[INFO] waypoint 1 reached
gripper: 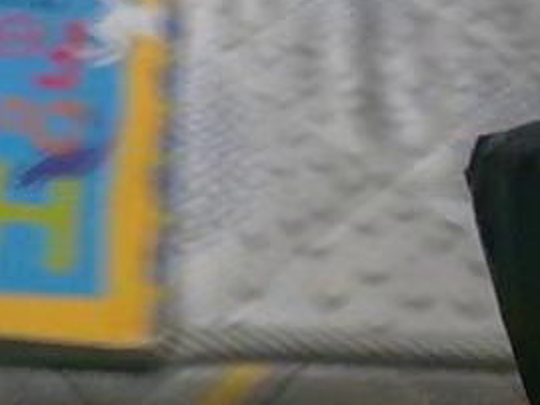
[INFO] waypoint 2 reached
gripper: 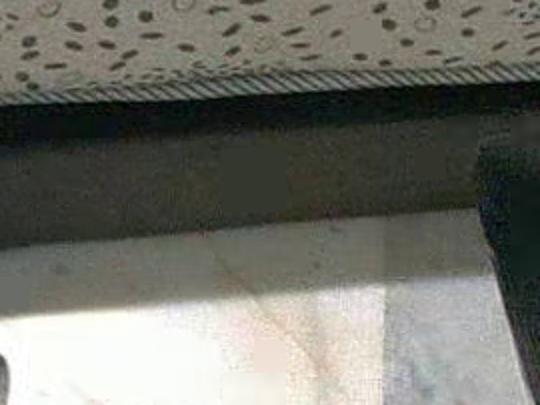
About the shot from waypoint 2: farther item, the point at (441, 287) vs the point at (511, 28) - the point at (441, 287)
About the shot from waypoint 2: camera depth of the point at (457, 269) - 0.583 metres
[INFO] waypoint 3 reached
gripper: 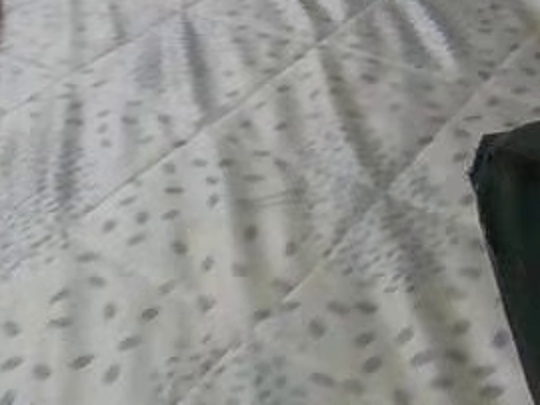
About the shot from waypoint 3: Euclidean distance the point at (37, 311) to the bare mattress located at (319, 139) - 0.163 metres
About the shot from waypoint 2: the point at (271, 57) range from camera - 0.304 metres
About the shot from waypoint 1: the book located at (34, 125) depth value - 0.316 metres
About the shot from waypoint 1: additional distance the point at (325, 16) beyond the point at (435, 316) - 0.095 metres
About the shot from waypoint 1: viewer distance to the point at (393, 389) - 0.287 metres
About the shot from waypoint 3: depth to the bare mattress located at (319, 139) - 0.404 metres
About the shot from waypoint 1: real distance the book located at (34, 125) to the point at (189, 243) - 0.079 metres
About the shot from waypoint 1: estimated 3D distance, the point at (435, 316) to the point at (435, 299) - 0.006 metres
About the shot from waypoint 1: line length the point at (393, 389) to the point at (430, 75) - 0.150 metres
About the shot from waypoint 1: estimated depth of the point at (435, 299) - 0.302 metres
